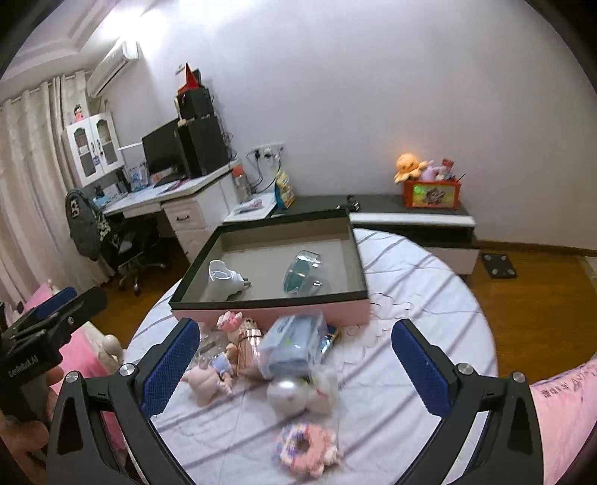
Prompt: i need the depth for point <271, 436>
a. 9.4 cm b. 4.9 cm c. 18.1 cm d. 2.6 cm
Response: c

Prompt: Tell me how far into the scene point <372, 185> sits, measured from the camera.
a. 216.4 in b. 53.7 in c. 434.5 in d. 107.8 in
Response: b

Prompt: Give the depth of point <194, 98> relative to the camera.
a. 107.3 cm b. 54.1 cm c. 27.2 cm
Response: a

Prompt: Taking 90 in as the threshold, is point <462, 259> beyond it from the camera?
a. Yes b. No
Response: b

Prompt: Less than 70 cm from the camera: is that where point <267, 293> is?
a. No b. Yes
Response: b

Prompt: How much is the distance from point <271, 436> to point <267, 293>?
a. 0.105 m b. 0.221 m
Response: b

